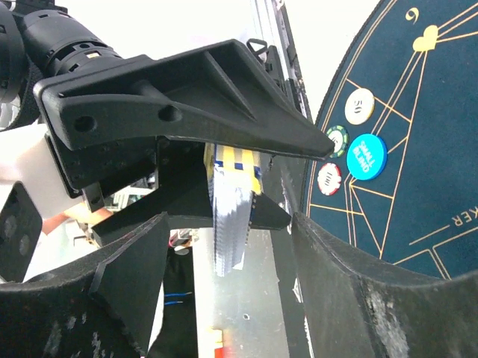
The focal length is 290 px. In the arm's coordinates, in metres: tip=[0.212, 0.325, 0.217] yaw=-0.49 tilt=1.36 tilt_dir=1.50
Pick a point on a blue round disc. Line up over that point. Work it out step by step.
Blue round disc: at (367, 151)
Spot straight below the gripper: (454, 227)
Error right in the image ≈ -0.069 m
Error up in the image ≈ 0.088 m
Image right, in the arm's axes = (cos(yaw), sin(yaw)) = (cos(-0.49), sin(-0.49)) = (0.882, -0.471)
Image up, in the arm's axes = (-sin(yaw), cos(yaw)) = (0.471, 0.882)
Move = error right × image right + error up × image up = -0.069 × (0.882, -0.471) + 0.088 × (0.471, 0.882) = (-0.019, 0.110) m
Goal = tip + move = (0.212, 0.325) + (-0.019, 0.110) = (0.193, 0.435) m
Distance to move = √((-0.019)² + 0.110²) = 0.112 m
Lined up before the move (within 0.02 m)? 0.112 ≥ 0.02, so no
